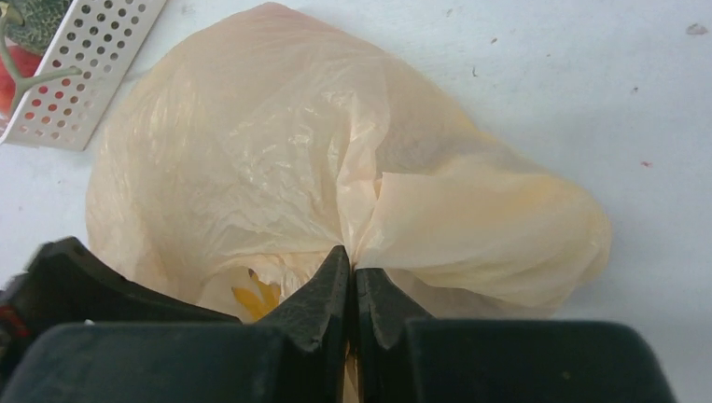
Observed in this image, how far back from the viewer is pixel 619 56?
28.6cm

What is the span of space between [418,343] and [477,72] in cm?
32.4

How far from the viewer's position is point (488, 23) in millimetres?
322

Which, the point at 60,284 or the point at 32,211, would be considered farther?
the point at 32,211

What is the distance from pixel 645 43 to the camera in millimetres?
282

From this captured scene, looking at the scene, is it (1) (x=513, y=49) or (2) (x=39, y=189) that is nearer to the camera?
(1) (x=513, y=49)

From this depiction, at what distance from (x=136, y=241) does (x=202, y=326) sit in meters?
0.29

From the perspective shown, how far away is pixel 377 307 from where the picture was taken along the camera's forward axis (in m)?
0.09

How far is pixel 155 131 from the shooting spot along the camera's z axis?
0.29 m

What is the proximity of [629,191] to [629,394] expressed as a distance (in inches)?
11.77

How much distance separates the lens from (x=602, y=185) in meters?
0.28

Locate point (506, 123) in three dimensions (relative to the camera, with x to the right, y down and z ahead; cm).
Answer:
(11.5, -5.9, 30.9)

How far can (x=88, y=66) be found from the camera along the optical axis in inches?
16.37

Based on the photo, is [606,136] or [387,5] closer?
[606,136]

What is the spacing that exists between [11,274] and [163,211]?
0.37 m

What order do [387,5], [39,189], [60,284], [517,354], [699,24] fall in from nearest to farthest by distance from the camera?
[517,354], [60,284], [699,24], [387,5], [39,189]

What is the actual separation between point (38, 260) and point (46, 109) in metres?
0.27

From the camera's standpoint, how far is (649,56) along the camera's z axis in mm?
280

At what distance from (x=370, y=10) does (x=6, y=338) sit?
0.34 metres

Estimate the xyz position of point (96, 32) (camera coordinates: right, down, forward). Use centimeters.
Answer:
(-26.0, -16.9, 40.4)

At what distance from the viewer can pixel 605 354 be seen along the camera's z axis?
3.1 centimetres

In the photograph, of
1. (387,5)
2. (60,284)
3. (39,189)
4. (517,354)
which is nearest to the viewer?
(517,354)

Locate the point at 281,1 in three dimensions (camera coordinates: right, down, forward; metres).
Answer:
(-0.072, -0.195, 0.394)
